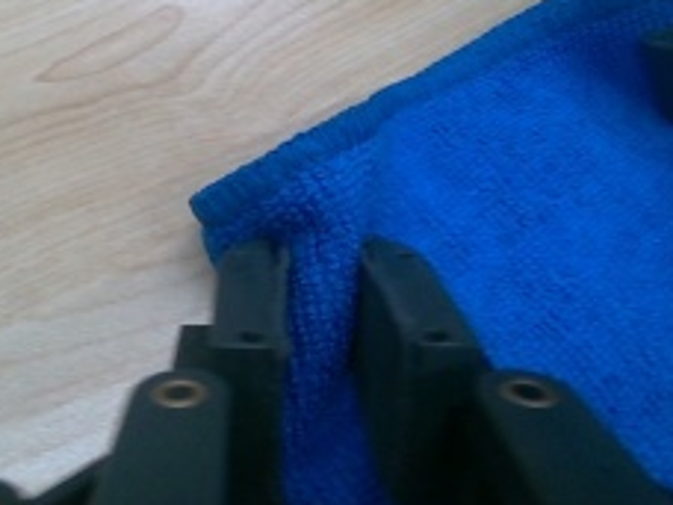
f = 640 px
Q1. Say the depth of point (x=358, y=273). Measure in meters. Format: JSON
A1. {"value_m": 0.096}

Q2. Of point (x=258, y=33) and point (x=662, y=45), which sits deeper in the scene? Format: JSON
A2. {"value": "point (x=258, y=33)"}

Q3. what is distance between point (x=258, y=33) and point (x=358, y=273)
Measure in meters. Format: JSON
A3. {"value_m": 0.075}

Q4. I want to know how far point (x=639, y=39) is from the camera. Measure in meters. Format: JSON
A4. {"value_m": 0.132}

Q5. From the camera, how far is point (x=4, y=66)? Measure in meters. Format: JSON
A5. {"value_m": 0.128}

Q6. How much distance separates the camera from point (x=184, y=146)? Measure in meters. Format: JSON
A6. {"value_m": 0.127}

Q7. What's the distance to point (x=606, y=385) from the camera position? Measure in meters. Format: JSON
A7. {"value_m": 0.101}

